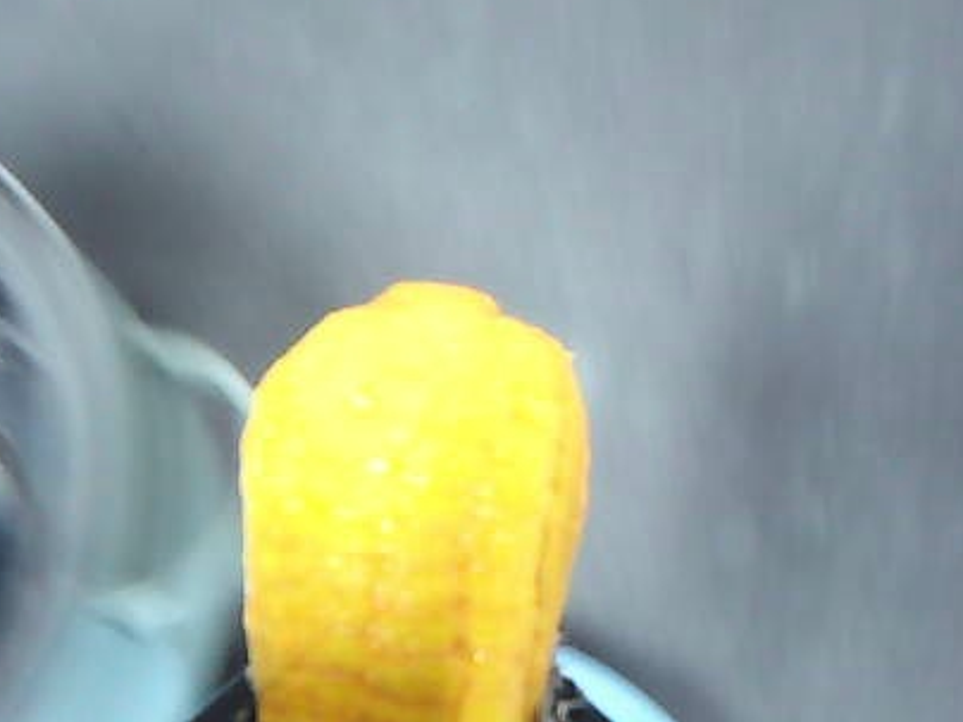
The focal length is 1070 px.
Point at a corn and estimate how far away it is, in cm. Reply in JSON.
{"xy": [415, 442], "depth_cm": 10.1}
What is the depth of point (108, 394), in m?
0.246
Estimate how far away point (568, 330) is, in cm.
39.0
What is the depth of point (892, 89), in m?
0.406
